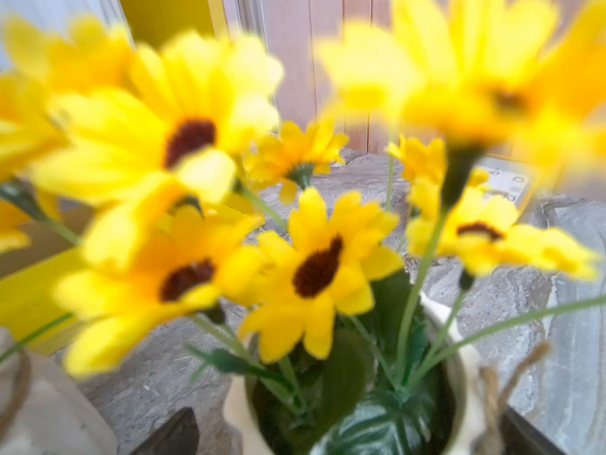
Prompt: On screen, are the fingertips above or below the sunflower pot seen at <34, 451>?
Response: above

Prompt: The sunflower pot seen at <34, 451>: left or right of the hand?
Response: left

